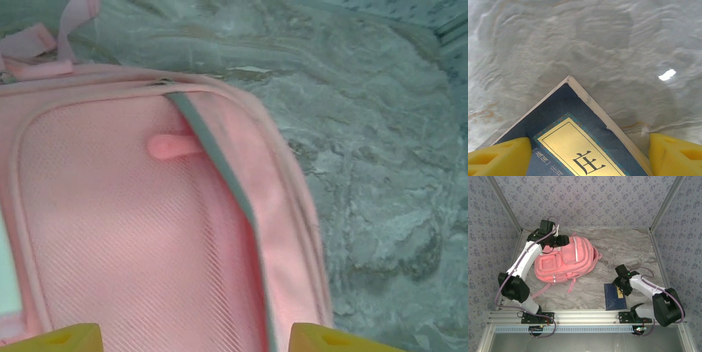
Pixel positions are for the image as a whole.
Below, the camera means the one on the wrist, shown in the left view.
<question>Does the hand's line of travel pass the pink ribbed fabric at column 133, row 264 at a distance of 20 millimetres or less? Reply YES or NO.</question>
<answer>NO</answer>
<question>How far forward, along the gripper's axis, is the pink ribbed fabric at column 133, row 264 from the tips of the jaws? Tell me briefly.</question>
<answer>About 84 millimetres along the axis.</answer>
